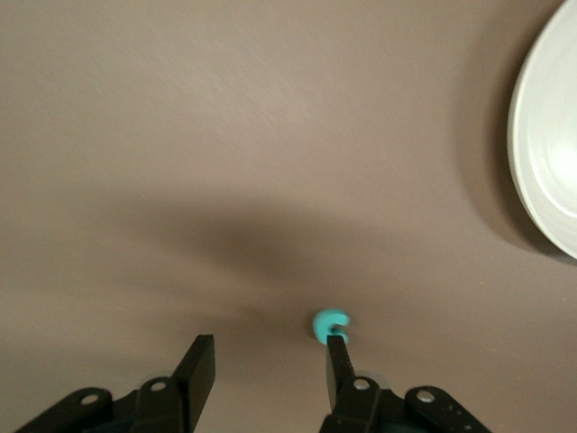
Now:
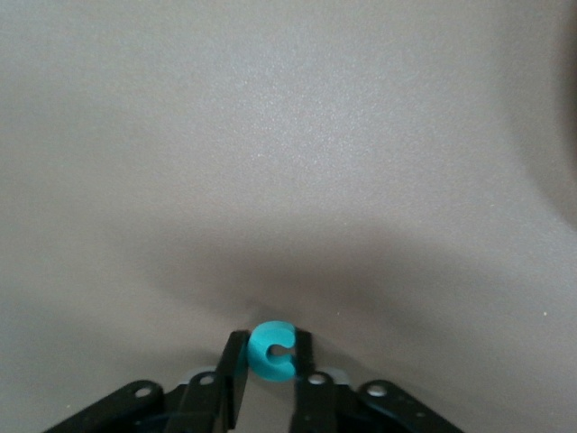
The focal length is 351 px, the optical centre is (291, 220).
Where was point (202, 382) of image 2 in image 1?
on the gripper
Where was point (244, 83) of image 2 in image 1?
[300, 162]
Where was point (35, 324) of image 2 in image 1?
[158, 336]
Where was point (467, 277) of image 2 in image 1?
[438, 269]
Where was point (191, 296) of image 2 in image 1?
[271, 302]
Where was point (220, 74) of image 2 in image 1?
[283, 157]
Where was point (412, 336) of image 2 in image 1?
[408, 307]
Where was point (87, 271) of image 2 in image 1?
[195, 295]
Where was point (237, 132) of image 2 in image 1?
[297, 194]
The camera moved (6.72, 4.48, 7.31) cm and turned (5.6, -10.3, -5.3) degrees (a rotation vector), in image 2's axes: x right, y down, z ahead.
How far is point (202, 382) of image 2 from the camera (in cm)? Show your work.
In image 1: it moves with the camera, so can't triangulate
Estimated depth ≈ 11.6 cm
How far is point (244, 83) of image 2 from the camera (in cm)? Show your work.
In image 1: (300, 162)
Lens distortion: small
Without the rotation = (300, 162) rotated by (-5.6, 10.3, 5.3) degrees = (367, 200)
Disparity in x = 367 - 244 = 123 px
Pixels from centre = 367 - 291 = 76 px
Depth = (focal length · move right - pixels from centre · move ahead) / disparity = (351 · 6.72 - 76 · 7.31) / 123 = (2358.72 - 555.56) / 123 = 1803.16 / 123 = 14.7 cm
